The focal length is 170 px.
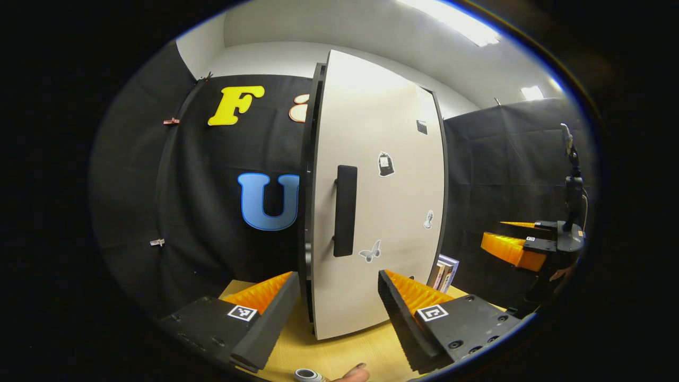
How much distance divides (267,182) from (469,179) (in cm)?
138.6

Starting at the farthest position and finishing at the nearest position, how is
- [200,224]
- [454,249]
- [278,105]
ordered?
[454,249] > [278,105] > [200,224]

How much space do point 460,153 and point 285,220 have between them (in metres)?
1.383

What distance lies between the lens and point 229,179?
694mm

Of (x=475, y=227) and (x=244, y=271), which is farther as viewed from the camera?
(x=475, y=227)

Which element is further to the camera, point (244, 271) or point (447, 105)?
point (447, 105)

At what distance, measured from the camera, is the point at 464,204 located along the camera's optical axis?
1.051 metres

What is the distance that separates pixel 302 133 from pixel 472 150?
1.263 m

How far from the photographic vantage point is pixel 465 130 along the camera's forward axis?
1.022m

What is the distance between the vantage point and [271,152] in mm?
769

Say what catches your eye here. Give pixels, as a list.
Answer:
- handle [345,211]

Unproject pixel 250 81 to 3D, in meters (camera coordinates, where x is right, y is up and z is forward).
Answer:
(-0.537, 0.773, 0.721)

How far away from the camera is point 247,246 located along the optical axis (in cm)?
71.4

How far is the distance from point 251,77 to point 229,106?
288 mm

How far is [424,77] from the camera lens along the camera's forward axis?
1132mm

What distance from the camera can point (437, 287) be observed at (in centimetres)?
49.0

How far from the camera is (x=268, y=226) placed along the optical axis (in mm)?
751

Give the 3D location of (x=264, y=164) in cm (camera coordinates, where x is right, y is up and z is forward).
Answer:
(-35.3, 15.2, 75.6)
